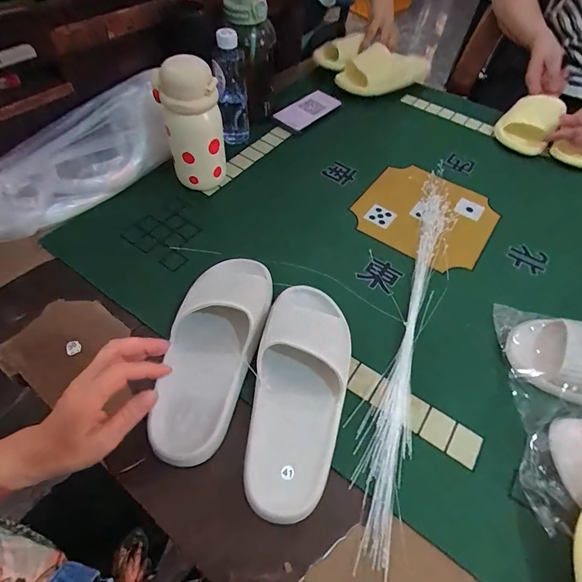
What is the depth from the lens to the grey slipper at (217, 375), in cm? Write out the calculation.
Edges: (242, 258), (173, 466)
True size across the view ≈ 24.5 cm
Apparent size = √((242 − 173)² + (466 − 258)²) = 219 px
Focal length ≈ 360 px
Depth = focal length × true size ÷ apparent size = 360 × 24.5 ÷ 219 = 40.3 cm
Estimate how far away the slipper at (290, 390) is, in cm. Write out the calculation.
Edges: (311, 287), (283, 524)
True size across the view ≈ 25.8 cm
Apparent size = √((311 − 283)² + (524 − 287)²) = 239 px
Depth = focal length × true size ÷ apparent size = 360 × 25.8 ÷ 239 = 38.9 cm
